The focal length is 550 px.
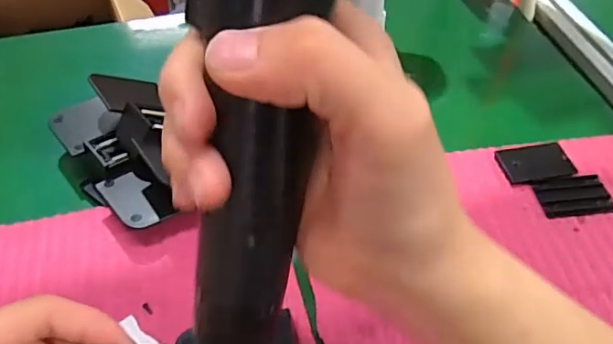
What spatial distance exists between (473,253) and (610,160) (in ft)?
1.116

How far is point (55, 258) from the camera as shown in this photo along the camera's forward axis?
0.396 metres

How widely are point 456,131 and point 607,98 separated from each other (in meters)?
0.158

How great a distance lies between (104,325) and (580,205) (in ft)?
1.144

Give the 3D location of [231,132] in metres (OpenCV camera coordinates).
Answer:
(-0.023, -0.012, 0.166)

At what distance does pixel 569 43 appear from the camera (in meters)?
0.579

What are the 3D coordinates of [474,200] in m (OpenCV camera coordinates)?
(0.130, 0.022, 0.421)

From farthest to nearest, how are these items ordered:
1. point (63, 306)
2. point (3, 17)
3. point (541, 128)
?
1. point (3, 17)
2. point (541, 128)
3. point (63, 306)

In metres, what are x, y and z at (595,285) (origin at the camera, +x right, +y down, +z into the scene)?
(0.196, 0.077, 0.370)

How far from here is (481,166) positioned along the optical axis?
17.46 inches

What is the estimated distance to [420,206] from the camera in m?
0.151

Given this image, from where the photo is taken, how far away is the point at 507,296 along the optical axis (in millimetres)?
177

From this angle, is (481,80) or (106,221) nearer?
(106,221)

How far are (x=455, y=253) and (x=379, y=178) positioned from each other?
39 mm

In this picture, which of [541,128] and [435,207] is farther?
[541,128]

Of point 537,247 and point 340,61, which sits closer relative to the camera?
point 340,61

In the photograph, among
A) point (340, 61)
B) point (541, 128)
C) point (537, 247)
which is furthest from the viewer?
point (541, 128)

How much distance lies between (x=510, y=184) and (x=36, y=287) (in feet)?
1.184

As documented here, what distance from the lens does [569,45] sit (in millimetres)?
577

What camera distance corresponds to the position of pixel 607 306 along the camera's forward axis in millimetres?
360

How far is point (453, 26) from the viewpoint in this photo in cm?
65.8

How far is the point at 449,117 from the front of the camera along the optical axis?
1.662 feet
